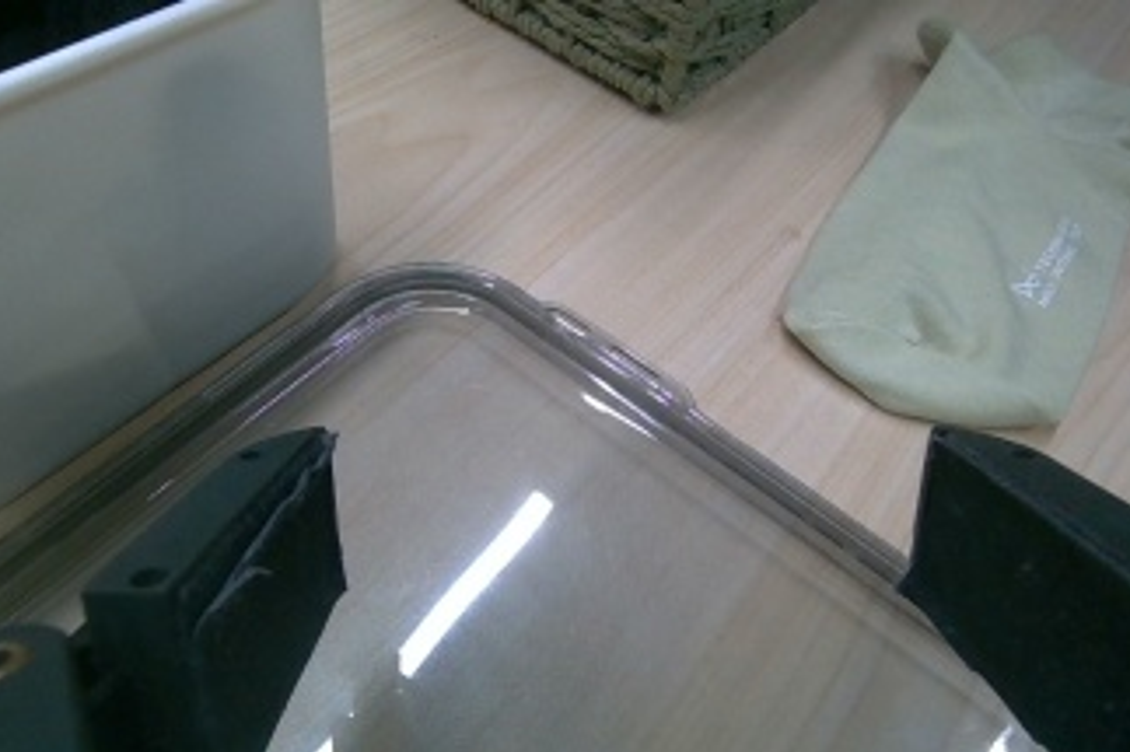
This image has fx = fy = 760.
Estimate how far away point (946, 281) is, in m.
0.203
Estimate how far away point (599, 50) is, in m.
0.222
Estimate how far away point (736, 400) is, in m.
0.176
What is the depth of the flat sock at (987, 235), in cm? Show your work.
True size ~ 7.7 cm
Edge pixels: (863, 168), (1112, 303)
Size in pixels = sqrt((1112 - 863)**2 + (303 - 168)**2) = 283 px
Distance = focal length * true size / size in pixels = 760 * 7.7 / 283 = 20.7 cm
